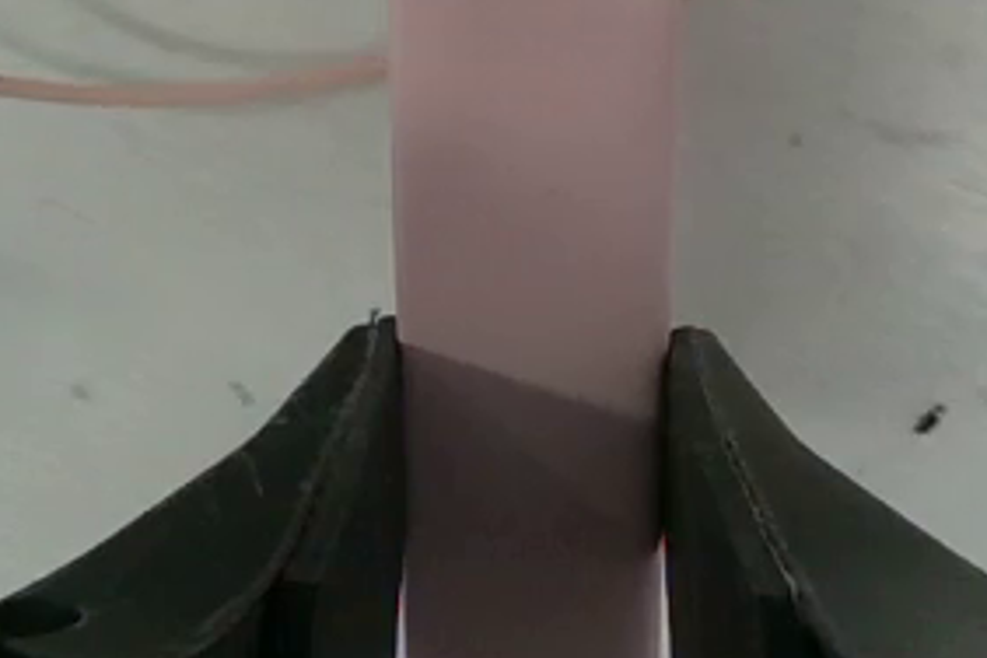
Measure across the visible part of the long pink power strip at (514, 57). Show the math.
Physical size ≈ 2.6 cm
Edges: (393, 57), (677, 57)
Apparent size = 677 − 393 = 284 px
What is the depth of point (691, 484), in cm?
10.6
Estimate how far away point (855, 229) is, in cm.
22.1
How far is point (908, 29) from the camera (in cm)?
21.0
